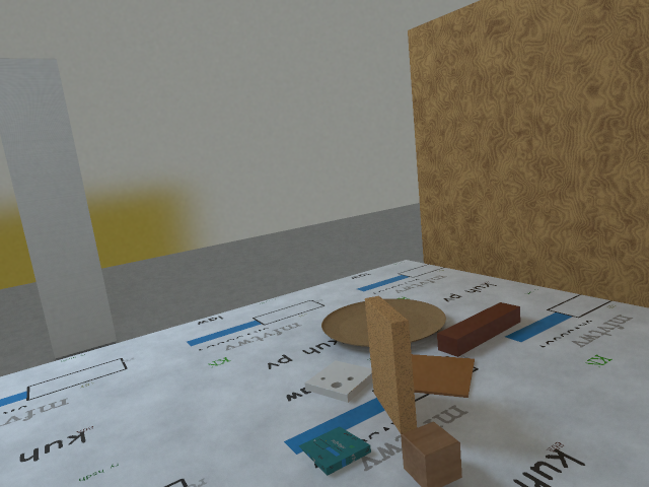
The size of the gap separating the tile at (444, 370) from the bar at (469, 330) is 7 mm.
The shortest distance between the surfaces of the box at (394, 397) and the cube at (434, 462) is 38 mm.
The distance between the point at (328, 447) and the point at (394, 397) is 77 mm.
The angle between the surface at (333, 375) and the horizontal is 0 deg.
